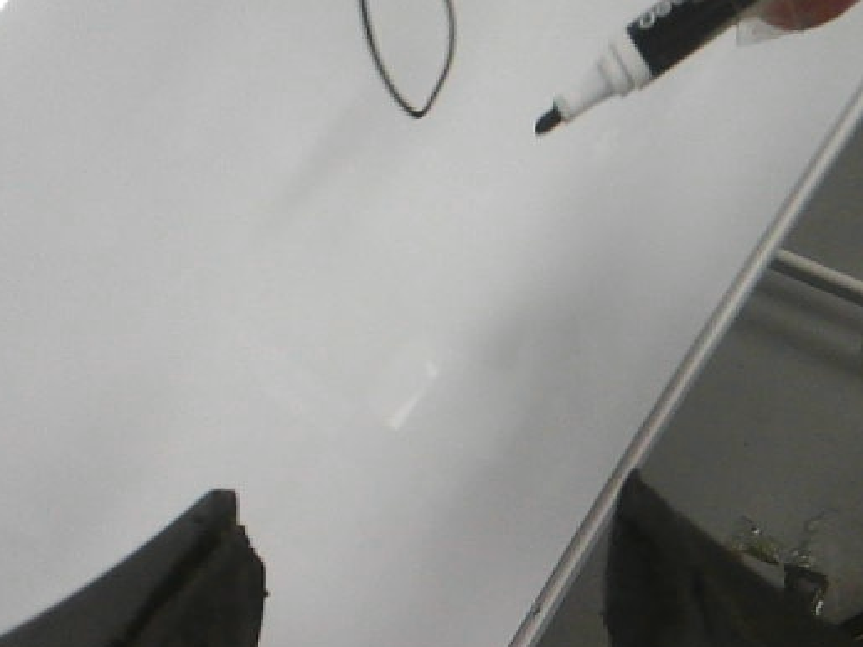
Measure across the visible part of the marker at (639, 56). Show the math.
True size ≈ 1.4 cm
Edges: (622, 31), (654, 76)
Size in pixels = √((654 − 622)² + (76 − 31)²) = 55 px
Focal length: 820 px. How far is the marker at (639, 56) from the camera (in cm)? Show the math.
Distance from the camera = focal length × true size ÷ size in pixels = 820 × 1.4 ÷ 55 = 20.9 cm
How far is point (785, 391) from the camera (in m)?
1.181
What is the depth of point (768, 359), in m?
1.204
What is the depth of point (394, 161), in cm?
34.8
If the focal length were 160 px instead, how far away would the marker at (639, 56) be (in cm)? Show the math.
Distance from the camera = focal length × true size ÷ size in pixels = 160 × 1.4 ÷ 55 = 4.1 cm
